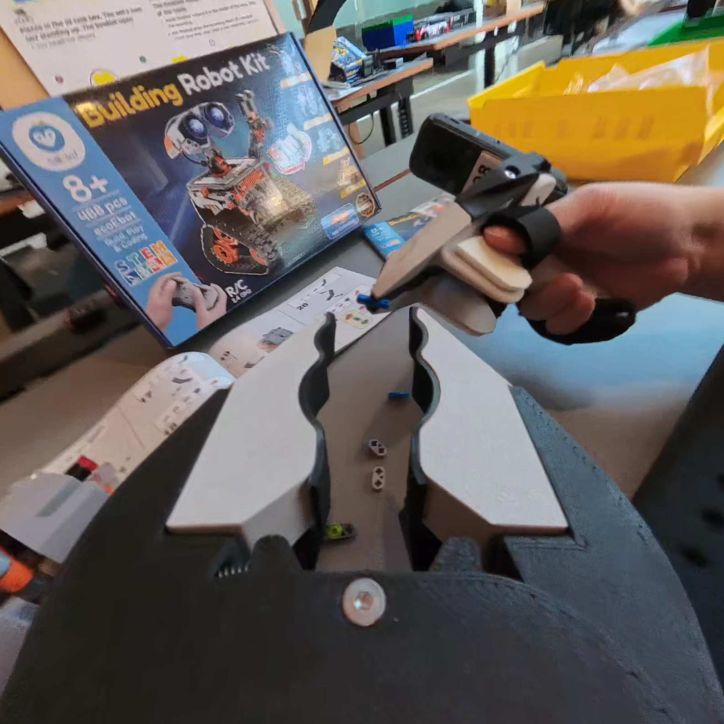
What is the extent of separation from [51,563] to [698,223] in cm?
33.1

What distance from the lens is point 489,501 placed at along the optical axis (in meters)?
0.07

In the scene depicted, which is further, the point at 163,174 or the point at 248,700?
the point at 163,174

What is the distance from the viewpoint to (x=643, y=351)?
0.26 meters

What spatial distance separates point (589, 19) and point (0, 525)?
5315mm

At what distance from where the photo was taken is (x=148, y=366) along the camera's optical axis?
395 millimetres

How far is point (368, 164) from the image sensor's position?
2.392 feet

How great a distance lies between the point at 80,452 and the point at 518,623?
37.5 cm

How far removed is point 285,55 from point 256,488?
1.659 feet

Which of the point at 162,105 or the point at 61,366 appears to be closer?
the point at 162,105

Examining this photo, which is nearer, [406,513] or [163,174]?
[406,513]

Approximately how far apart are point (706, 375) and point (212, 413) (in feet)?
0.93

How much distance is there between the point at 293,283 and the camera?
450 millimetres

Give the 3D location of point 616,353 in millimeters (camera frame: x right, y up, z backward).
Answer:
(188, 8, -261)

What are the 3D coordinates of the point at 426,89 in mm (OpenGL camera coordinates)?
(880, 3715, -4763)

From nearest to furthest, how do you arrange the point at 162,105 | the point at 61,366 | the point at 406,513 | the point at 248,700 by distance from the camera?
the point at 248,700
the point at 406,513
the point at 162,105
the point at 61,366

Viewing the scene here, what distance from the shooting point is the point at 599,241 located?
19.7cm

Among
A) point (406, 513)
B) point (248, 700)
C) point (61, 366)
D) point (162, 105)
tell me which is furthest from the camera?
point (61, 366)

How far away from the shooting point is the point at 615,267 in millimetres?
209

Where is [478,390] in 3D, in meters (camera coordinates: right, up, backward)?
(0.030, -0.007, -0.092)

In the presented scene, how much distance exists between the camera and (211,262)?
0.38 meters

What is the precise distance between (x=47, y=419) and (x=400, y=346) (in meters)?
0.35

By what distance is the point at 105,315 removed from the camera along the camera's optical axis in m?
0.51
